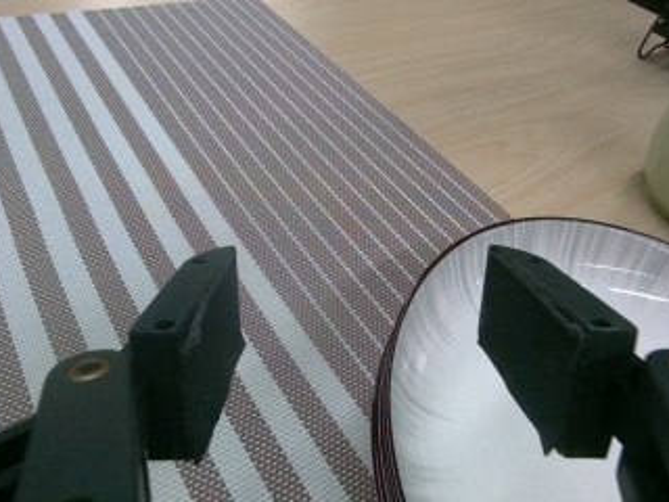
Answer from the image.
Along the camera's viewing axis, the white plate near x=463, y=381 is 18.0 centimeters out.
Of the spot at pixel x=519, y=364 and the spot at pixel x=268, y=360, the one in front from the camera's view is the spot at pixel x=519, y=364.
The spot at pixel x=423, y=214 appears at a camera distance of 26.2 centimeters.
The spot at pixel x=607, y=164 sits 33.4 centimeters from the camera.
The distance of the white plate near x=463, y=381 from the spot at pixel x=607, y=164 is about 24.1 centimeters.
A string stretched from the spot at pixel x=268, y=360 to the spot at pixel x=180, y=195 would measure 10.5 centimeters.
